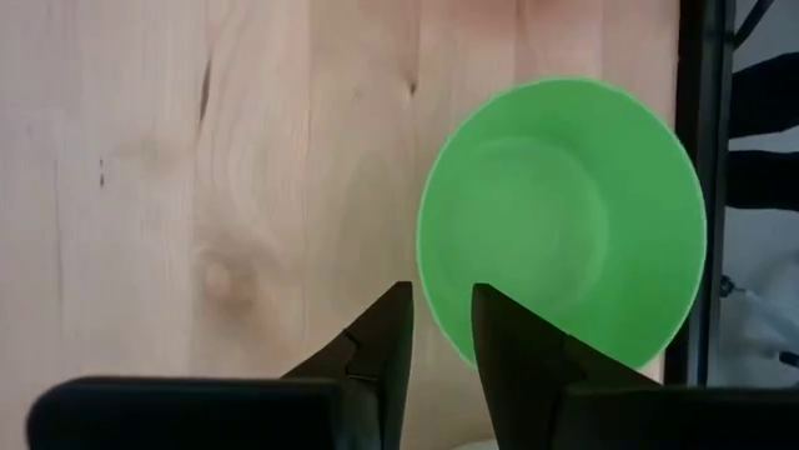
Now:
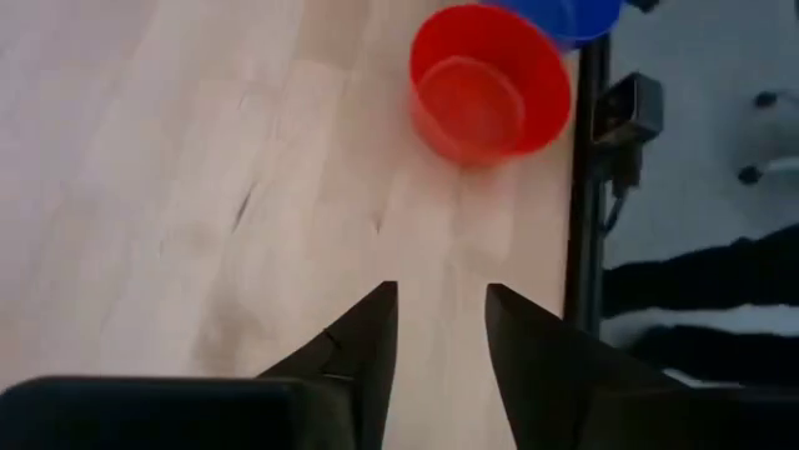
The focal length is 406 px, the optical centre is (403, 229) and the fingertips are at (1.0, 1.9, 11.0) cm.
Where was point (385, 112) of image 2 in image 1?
out of view
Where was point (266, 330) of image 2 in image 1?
[283, 263]
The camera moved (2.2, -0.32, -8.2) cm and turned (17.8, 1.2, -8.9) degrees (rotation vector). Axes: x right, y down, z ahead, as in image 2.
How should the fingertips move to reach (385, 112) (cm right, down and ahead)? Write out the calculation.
In image 1: out of view, so can't triangulate
Depth ≈ 30.1 cm
Right of the camera = (x − centre x) × depth ÷ focal length = (385 − 403) × 30.1 ÷ 406 = -1.3 cm
Down from the camera = (y − centre y) × depth ÷ focal length = (112 − 229) × 30.1 ÷ 406 = -8.7 cm
Offset = (right, down, depth) − fingertips = (-1.3, -8.7, 30.1) − (1.0, 1.9, 11.0) = (-2.3, -10.6, 19.1) cm
Between the fingers? no
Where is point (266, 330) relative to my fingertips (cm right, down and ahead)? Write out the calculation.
In image 1: (283, 263)
Lens distortion: small
Corrected for the turn = (283, 263) rotated by (-17.8, -1.2, 8.9) degrees = (250, 376)
Disparity in y = 376 − 330 = 46 px
Pixels from centre = 376 − 229 = 147 px
Depth = (focal length × move down − pixels from centre × move ahead) ÷ disparity = (406 × (-0.32) − 147 × (-8.2)) ÷ 46 = (-129.92 − (-1205.4)) ÷ 46 = 1075.48 ÷ 46 = 23.4 cm
Right of the camera = (x − centre x) × depth ÷ focal length = (266 − 403) × 23.4 ÷ 406 = -7.9 cm
Down from the camera = (y − centre y) × depth ÷ focal length = (330 − 229) × 23.4 ÷ 406 = 5.8 cm
Offset = (right, down, depth) − fingertips = (-7.9, 5.8, 23.4) − (1.0, 1.9, 11.0) = (-8.9, 3.9, 12.4) cm
Between the fingers? no
